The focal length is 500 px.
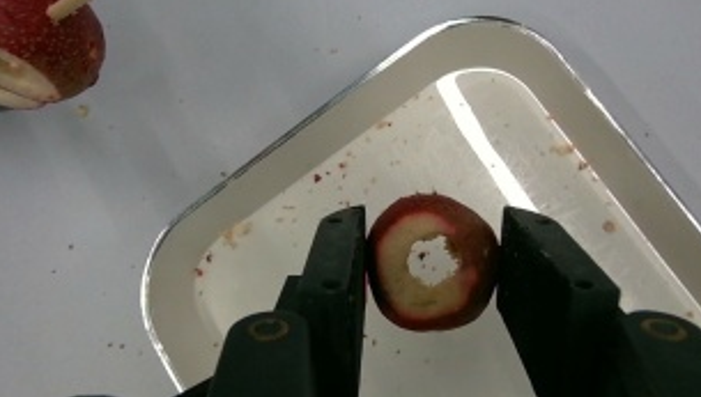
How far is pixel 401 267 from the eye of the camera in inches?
3.29

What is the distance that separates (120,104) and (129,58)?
1.8cm

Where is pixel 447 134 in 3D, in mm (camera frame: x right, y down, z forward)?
(31, -21, 160)

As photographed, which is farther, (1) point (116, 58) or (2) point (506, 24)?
(1) point (116, 58)

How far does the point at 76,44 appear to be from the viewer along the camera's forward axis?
4.51 inches

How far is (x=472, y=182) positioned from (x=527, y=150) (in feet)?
0.065

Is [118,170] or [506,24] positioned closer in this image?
[506,24]

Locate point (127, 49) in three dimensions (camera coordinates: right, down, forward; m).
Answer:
(-0.084, -0.057, 0.197)

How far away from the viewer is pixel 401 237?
0.083 m

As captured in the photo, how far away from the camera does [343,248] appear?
3.38 inches

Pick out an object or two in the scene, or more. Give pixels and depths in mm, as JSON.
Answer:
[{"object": "round strawberry slice", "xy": [433, 260], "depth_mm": 82}, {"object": "tray", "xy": [283, 180], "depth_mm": 168}]

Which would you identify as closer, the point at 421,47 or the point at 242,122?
the point at 421,47

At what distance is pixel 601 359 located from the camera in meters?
0.069

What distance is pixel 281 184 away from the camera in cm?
16.9

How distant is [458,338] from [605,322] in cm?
8.7

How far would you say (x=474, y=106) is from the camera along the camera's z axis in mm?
159

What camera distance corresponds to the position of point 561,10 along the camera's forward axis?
0.159 metres
